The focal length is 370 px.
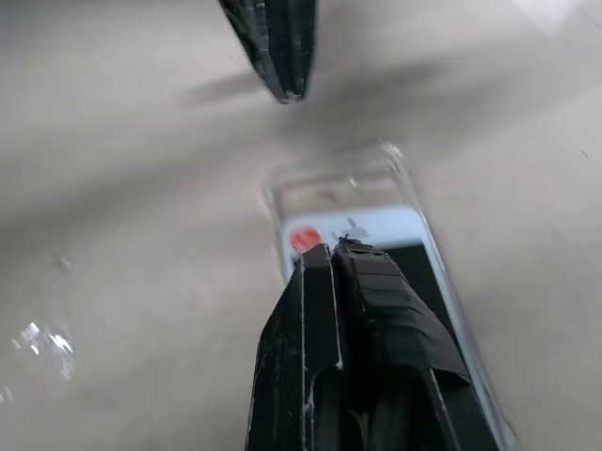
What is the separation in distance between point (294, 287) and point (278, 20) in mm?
84

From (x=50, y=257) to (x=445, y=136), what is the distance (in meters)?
0.181

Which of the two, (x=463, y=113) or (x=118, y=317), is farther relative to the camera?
(x=463, y=113)

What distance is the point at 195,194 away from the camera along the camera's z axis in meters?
0.159

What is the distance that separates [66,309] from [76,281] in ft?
0.036

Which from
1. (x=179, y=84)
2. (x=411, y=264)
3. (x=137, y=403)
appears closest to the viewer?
(x=137, y=403)

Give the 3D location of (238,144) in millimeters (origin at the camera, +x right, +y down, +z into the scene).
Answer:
(-26, -38, 171)

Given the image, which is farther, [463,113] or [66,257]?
[463,113]

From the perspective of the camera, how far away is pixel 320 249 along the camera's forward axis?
8.9cm

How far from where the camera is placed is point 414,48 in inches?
8.01

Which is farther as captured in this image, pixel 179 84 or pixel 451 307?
pixel 179 84

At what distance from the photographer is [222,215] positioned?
156 mm

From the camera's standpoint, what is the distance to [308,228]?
0.511 feet

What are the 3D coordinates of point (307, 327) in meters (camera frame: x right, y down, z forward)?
(0.002, 0.017, 0.062)

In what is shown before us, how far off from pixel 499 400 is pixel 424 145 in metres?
0.112

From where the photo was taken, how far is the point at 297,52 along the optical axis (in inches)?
4.55

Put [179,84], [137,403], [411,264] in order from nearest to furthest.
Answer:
[137,403], [411,264], [179,84]

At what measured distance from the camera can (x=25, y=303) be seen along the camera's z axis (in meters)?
0.135

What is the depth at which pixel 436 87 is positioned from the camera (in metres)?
0.193

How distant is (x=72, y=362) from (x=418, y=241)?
137 millimetres

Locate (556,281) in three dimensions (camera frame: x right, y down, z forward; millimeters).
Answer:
(105, 23, 148)

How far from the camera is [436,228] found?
0.158 metres
